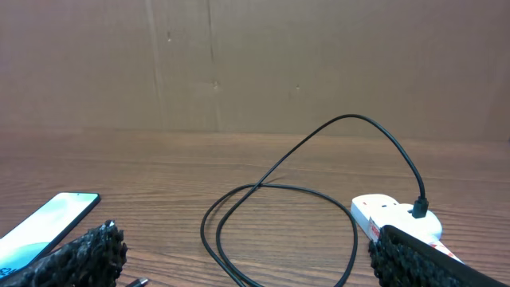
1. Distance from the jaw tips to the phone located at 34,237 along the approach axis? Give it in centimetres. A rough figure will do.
Approximately 18 centimetres.
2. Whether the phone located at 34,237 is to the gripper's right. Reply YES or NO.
NO.
